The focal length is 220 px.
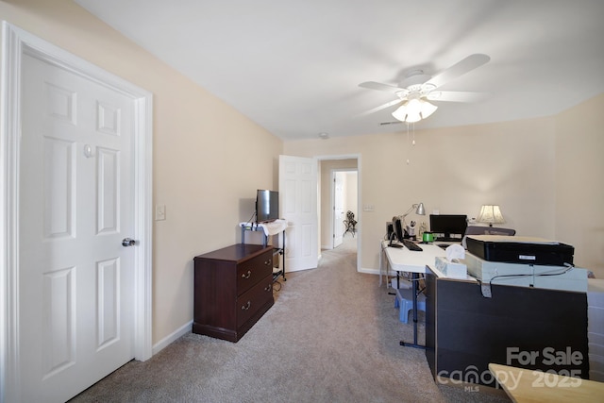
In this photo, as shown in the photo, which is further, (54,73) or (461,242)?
(461,242)

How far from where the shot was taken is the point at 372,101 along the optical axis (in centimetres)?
262

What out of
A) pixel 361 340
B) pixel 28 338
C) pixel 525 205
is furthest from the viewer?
pixel 525 205

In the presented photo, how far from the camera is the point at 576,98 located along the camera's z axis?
99.1 inches

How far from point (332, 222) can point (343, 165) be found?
5.06 feet

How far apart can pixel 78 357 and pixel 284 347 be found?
140 centimetres

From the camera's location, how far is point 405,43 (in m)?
1.63

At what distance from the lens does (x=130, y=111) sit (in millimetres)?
1696

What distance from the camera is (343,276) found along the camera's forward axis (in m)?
3.72

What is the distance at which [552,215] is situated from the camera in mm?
3107

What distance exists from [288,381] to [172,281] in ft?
4.16

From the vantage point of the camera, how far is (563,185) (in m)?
2.91

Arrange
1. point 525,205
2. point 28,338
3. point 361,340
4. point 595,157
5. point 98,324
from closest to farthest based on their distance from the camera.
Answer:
1. point 28,338
2. point 98,324
3. point 361,340
4. point 595,157
5. point 525,205

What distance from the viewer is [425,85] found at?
1.94 meters

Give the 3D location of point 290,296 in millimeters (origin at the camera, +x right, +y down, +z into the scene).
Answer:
(-157, 1267, 2889)

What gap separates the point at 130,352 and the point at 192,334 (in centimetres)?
48

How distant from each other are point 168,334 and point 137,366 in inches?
11.3

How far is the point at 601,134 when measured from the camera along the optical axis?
7.75 ft

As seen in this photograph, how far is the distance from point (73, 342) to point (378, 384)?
202cm

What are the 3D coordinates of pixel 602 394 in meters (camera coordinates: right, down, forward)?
(0.96, 0.62, 0.69)

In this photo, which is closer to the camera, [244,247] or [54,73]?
[54,73]

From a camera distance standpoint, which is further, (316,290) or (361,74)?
(316,290)

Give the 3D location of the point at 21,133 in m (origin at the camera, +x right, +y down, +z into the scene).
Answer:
(-1.46, -0.35, 1.13)
